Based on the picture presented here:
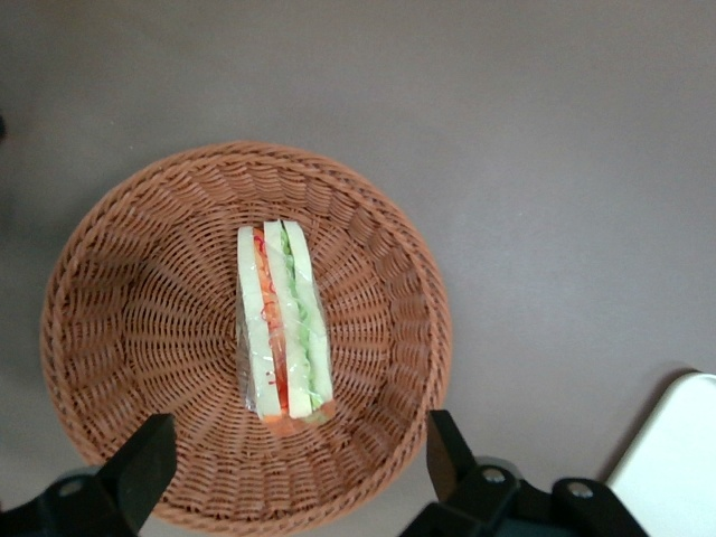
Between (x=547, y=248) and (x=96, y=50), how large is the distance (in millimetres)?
401

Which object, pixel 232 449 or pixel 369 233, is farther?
pixel 232 449

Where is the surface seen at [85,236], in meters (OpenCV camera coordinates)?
(-0.187, -0.026, 0.293)

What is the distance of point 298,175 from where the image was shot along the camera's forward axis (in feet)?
1.014

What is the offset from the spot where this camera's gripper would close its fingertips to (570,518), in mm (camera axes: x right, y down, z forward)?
(57, 0, -70)

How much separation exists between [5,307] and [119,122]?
17.5cm

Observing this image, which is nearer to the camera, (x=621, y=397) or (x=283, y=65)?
(x=283, y=65)

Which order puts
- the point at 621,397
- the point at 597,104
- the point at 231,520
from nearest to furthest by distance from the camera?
the point at 231,520
the point at 597,104
the point at 621,397

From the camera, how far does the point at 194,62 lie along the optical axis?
340mm

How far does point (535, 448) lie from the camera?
0.397 m

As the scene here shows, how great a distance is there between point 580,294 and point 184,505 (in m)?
0.369

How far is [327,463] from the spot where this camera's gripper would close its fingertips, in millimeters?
217

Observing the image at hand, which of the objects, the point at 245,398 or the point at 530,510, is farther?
the point at 245,398

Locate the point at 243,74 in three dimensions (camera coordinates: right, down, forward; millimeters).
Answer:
(-94, -160, 344)

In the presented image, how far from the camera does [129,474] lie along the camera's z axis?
0.367ft

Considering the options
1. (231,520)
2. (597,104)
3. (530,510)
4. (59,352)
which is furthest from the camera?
(597,104)

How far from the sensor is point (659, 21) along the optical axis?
14.46 inches

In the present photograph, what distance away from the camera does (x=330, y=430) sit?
364 millimetres

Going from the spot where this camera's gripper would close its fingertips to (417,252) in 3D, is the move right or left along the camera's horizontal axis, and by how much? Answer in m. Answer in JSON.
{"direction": "right", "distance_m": 0.053}

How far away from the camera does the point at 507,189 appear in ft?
1.217

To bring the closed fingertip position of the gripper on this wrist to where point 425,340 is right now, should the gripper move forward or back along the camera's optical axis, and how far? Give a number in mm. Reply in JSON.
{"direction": "forward", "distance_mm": 164}

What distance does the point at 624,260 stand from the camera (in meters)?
0.386

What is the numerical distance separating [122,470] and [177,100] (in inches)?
12.25

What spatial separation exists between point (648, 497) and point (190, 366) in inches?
17.15

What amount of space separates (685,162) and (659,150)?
27mm

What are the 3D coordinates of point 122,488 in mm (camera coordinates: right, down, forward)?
(-61, 55, 110)

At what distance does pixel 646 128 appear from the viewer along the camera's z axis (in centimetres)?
37.5
